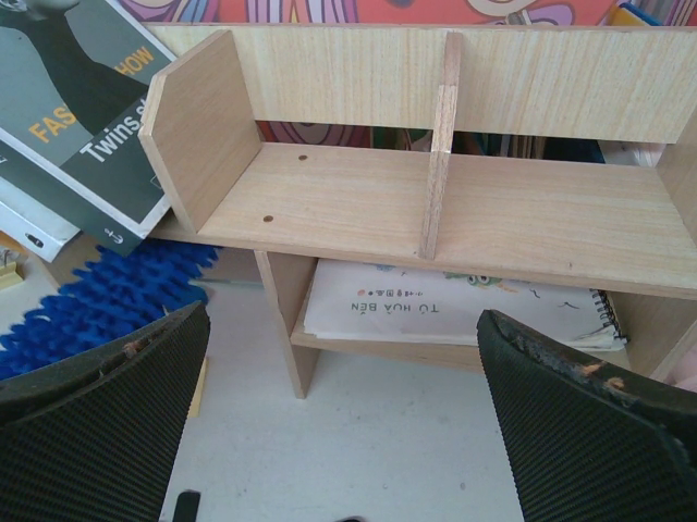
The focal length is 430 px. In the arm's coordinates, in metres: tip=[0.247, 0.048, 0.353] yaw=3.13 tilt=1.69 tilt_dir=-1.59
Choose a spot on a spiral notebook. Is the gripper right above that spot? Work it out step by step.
Spiral notebook: pixel (359, 301)
Where the gripper would land: (355, 444)
Offset right in the picture ≈ 0.001 m
Offset up in the picture ≈ 0.192 m
Picture right, in the arm's axes = (cos(yaw), sin(yaw)) = (cos(3.13), sin(3.13)) = (-1.000, 0.012)
Picture up, in the arm's axes = (-sin(yaw), cos(yaw)) = (-0.012, -1.000)
Move = offset right · picture right + offset up · picture up = 0.001 · (-1.000, 0.012) + 0.192 · (-0.012, -1.000) = (-0.003, -0.192) m
Goal = tip + move = (0.247, 0.048) + (-0.003, -0.192) = (0.244, -0.144) m
Length of the move = √((-0.003)² + (-0.192)²) = 0.192 m
Lined up (within 0.02 m)? 0.192 ≥ 0.02, so no
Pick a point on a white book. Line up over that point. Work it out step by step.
White book: pixel (27, 222)
Where the gripper would land: (355, 444)
Offset right in the picture ≈ -0.225 m
Offset up in the picture ≈ 0.136 m
Picture right, in the arm's axes = (cos(yaw), sin(yaw)) = (cos(3.13), sin(3.13)) = (-1.000, 0.012)
Picture up, in the arm's axes = (-sin(yaw), cos(yaw)) = (-0.012, -1.000)
Move = offset right · picture right + offset up · picture up = -0.225 · (-1.000, 0.012) + 0.136 · (-0.012, -1.000) = (0.223, -0.139) m
Goal = tip + move = (0.247, 0.048) + (0.223, -0.139) = (0.470, -0.091) m
Length of the move = √(0.223² + (-0.139)²) = 0.263 m
Lined up before the move (within 0.02 m)? 0.263 ≥ 0.02, so no
